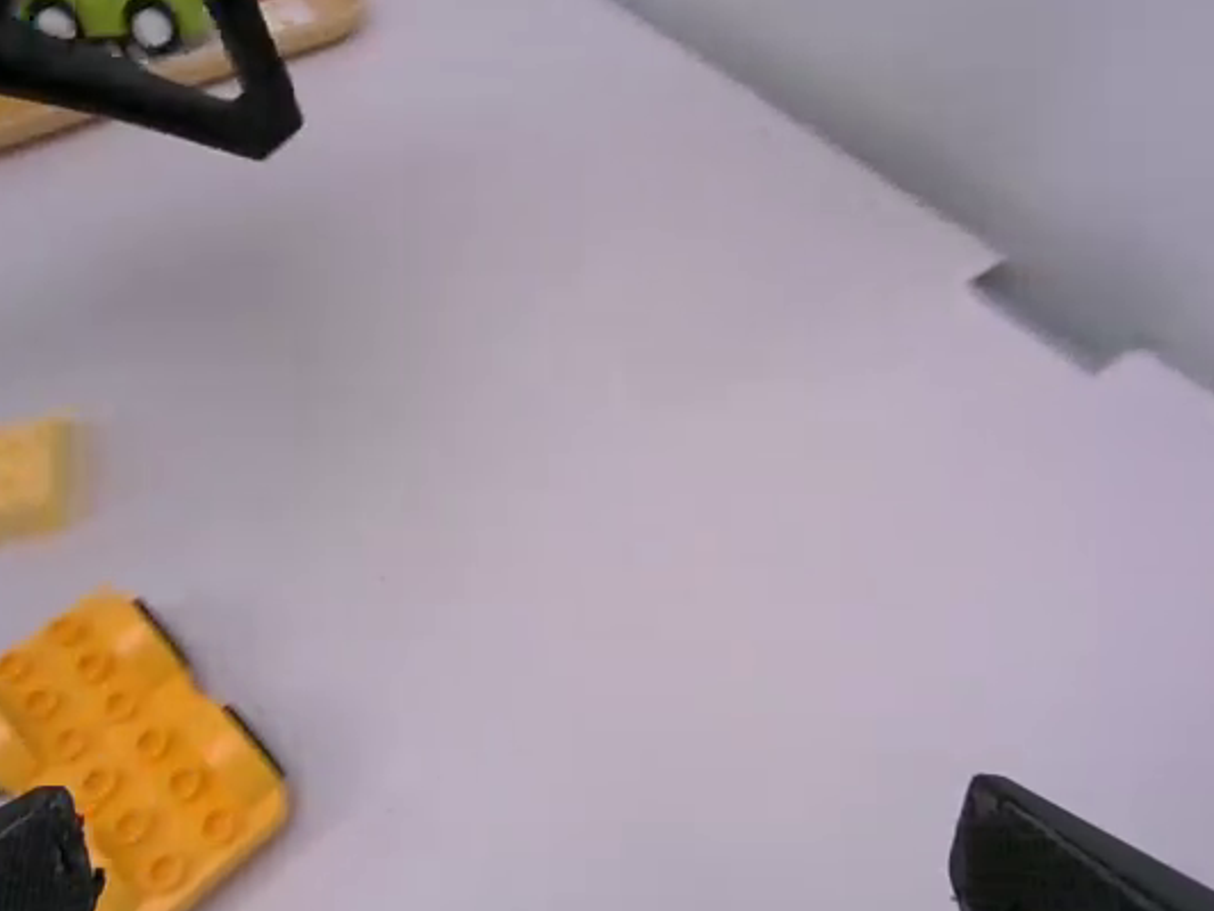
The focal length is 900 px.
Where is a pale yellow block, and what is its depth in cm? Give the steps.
Location: (14, 470)
Edge pixels: (12, 424), (12, 538)
Size in pixels = 538 − 424 = 114 px
True size ≈ 4.0 cm
Distance from the camera = focal length × true size ÷ size in pixels = 900 × 4.0 ÷ 114 = 31.6 cm
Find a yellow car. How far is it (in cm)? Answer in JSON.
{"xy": [94, 709], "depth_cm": 25.0}
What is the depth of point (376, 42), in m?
0.498
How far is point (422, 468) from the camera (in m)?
0.328
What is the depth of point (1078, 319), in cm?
41.4
